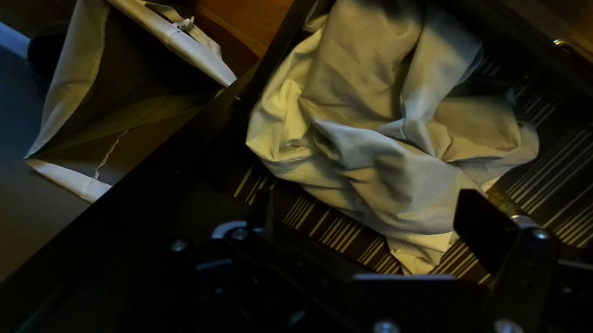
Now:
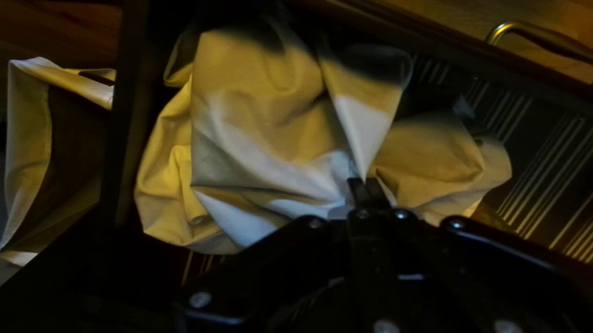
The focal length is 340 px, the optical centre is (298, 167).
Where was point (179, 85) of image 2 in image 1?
[312, 30]
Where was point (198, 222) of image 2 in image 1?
[288, 145]
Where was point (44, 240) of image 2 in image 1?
[69, 156]
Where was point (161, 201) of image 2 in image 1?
[267, 121]
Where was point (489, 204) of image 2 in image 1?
[499, 186]
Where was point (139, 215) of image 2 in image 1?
[247, 128]
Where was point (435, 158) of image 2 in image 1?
[484, 130]
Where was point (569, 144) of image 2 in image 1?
[573, 148]
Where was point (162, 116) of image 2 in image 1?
[294, 52]
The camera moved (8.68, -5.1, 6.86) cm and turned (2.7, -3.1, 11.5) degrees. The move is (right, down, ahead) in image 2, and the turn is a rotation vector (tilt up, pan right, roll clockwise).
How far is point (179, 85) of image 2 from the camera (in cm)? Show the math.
In image 1: (312, 30)
Lens distortion: small
Corrected for the turn = (312, 30) rotated by (-2.7, 3.1, -11.5) degrees = (304, 46)
Parallax in x = 304 - 179 = 125 px
Pixels from centre = 304 - 298 = 6 px
Depth = (focal length × move right - pixels from centre × move ahead) / parallax = (340 × 8.68 - 6 × 6.86) / 125 = (2951.2 - 41.16) / 125 = 2910.04 / 125 = 23.3 cm
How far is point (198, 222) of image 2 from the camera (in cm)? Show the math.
In image 1: (288, 145)
Lens distortion: small
Corrected for the turn = (288, 145) rotated by (-2.7, 3.1, -11.5) degrees = (304, 162)
Parallax in x = 304 - 198 = 106 px
Pixels from centre = 304 - 298 = 6 px
Depth = (focal length × move right - pixels from centre × move ahead) / parallax = (340 × 8.68 - 6 × 6.86) / 106 = (2951.2 - 41.16) / 106 = 2910.04 / 106 = 27.5 cm
